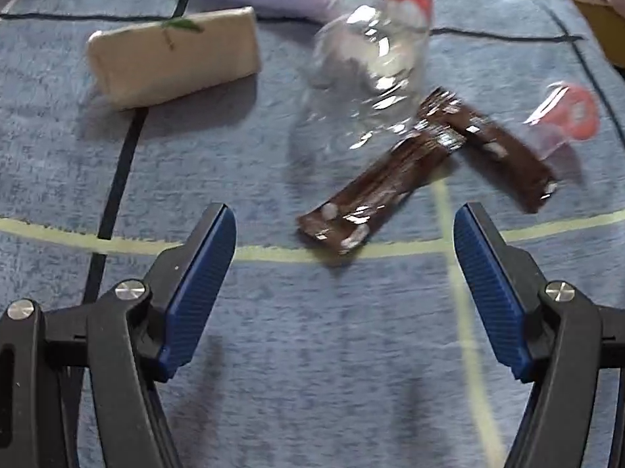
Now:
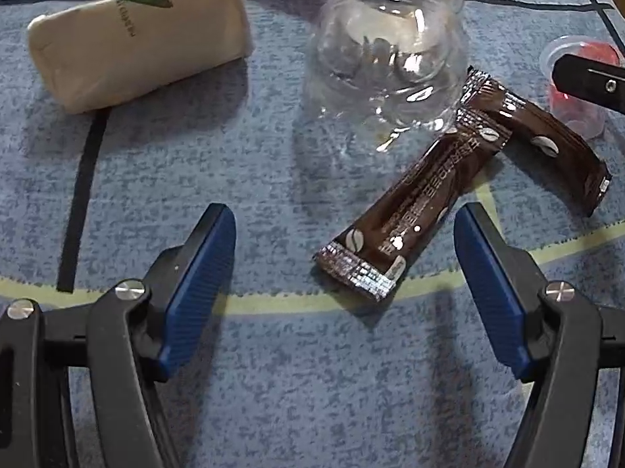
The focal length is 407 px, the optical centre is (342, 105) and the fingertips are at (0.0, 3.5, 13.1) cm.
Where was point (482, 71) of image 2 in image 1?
[450, 92]
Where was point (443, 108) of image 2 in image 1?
[405, 116]
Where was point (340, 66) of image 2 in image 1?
[327, 82]
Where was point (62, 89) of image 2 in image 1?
[113, 90]
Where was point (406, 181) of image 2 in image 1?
[372, 170]
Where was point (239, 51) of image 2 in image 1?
[251, 69]
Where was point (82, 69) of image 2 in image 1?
[131, 76]
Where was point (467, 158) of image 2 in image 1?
[426, 156]
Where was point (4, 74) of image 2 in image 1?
[58, 76]
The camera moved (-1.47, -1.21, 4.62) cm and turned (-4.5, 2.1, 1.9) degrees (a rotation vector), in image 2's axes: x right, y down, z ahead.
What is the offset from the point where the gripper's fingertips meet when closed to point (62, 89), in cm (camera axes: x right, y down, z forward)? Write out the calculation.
Match in image 1: (113, 90)
Lens distortion: too large to triangulate
Estimated depth ≈ 12.6 cm
Right of the camera ≈ -10.5 cm
Down from the camera ≈ -0.6 cm
Offset = (right, down, depth) - fingertips = (-10.5, -0.6, 12.6) - (0.0, 3.5, 13.1) = (-10.5, -4.1, -0.5) cm
Between the fingers? no
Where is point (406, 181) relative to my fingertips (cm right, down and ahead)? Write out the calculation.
Match in image 1: (372, 170)
Lens distortion: small
Without the rotation = (372, 170) rotated by (4.5, -2.1, -1.9) degrees = (358, 137)
Parallax in x = 358 - 406 = -48 px
Pixels from centre = 358 - 342 = 16 px
Depth = (focal length * move right - pixels from centre * move ahead) / parallax = (407 * (-1.47) - 16 * 4.62) / (-48) = (-598.29 - 73.92) / (-48) = -672.21 / (-48) = 14.0 cm
Right of the camera = (x - centre x) * depth / focal length = (406 - 342) * 14.0 / 407 = 2.2 cm
Down from the camera = (y - centre y) * depth / focal length = (181 - 105) * 14.0 / 407 = 2.6 cm
Offset = (right, down, depth) - fingertips = (2.2, 2.6, 14.0) - (0.0, 3.5, 13.1) = (2.2, -0.9, 0.9) cm
Between the fingers? maybe
